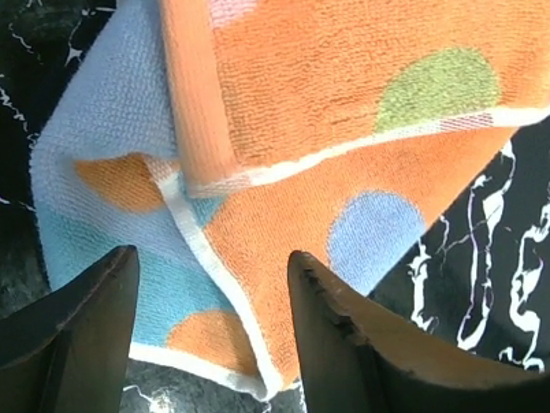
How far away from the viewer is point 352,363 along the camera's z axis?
84 mm

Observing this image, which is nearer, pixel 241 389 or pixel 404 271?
pixel 241 389

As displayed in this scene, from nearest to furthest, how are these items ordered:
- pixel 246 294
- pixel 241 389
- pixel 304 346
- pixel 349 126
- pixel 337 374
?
pixel 337 374
pixel 304 346
pixel 349 126
pixel 246 294
pixel 241 389

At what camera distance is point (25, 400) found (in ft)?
0.21

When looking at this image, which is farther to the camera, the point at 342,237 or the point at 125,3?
the point at 342,237

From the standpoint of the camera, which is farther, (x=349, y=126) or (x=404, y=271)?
(x=404, y=271)

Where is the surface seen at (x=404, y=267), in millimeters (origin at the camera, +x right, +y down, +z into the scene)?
(56, 27, 243)

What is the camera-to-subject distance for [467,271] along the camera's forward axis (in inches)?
10.50

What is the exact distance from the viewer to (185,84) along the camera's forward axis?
0.13 metres

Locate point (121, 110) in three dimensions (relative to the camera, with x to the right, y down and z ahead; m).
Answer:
(-0.038, -0.024, 0.129)

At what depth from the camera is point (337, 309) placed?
0.10 metres

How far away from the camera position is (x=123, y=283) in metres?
0.13

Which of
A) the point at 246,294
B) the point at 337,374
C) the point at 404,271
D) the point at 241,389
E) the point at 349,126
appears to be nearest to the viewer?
the point at 337,374

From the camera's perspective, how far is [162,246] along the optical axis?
16.7 cm

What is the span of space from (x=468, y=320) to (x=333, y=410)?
0.666 feet

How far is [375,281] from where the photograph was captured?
213 mm

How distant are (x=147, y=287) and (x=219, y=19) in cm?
8.7

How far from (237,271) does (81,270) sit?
0.168 ft

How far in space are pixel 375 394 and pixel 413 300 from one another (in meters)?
0.19

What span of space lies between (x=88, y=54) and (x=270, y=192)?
7.5 centimetres

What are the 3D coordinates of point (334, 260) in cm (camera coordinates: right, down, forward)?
(2.1, 2.0, 20.0)

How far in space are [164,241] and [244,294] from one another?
33 mm

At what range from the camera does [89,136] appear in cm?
13.0
